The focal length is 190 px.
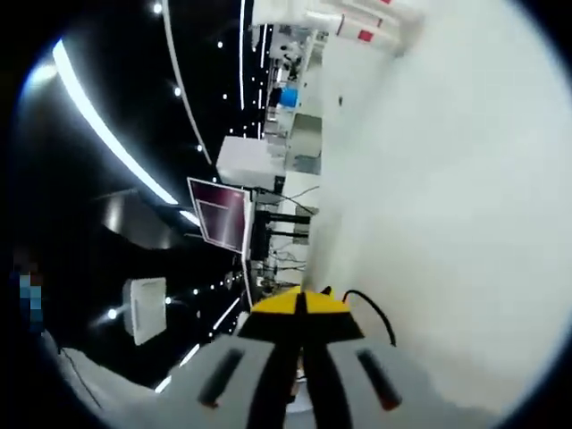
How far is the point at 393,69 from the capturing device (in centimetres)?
16.0

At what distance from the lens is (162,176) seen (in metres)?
2.535

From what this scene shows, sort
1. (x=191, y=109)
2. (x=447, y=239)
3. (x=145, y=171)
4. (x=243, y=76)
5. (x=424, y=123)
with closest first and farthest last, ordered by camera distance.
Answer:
(x=447, y=239) → (x=424, y=123) → (x=145, y=171) → (x=191, y=109) → (x=243, y=76)

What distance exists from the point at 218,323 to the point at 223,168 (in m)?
4.615

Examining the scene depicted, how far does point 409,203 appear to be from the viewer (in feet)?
0.479

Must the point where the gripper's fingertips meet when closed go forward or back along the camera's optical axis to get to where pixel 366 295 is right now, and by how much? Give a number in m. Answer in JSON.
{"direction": "forward", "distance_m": 0.065}

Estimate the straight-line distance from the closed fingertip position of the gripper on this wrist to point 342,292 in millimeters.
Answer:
158

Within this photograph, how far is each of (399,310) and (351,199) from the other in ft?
0.605

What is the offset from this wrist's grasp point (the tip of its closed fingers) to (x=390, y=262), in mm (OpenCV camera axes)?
(78, -4, 35)

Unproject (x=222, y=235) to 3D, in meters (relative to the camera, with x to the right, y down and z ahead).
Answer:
(-0.314, 0.106, 0.729)

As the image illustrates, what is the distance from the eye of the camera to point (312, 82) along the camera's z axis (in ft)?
7.299

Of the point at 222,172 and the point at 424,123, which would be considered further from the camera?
the point at 222,172

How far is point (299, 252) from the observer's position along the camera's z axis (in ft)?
5.777

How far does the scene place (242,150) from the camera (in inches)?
175.84

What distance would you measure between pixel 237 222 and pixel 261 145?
4.264 metres

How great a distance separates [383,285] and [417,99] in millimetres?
186

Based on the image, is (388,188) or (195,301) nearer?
(388,188)

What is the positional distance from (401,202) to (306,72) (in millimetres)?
2728

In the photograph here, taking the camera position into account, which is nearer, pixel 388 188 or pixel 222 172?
pixel 388 188

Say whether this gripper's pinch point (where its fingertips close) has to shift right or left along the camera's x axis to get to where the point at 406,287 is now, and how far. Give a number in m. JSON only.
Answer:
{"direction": "right", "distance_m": 0.080}

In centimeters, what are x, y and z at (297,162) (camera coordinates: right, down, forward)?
(-3.9, -109.7, 422.3)

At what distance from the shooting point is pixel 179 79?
1.981 m

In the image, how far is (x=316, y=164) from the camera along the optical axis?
4.124 meters

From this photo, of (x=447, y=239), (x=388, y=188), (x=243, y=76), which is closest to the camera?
(x=447, y=239)

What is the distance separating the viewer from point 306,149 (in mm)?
3816

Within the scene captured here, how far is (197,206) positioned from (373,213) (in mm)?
641

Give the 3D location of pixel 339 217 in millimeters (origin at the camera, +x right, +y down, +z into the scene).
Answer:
(71, 14, 326)
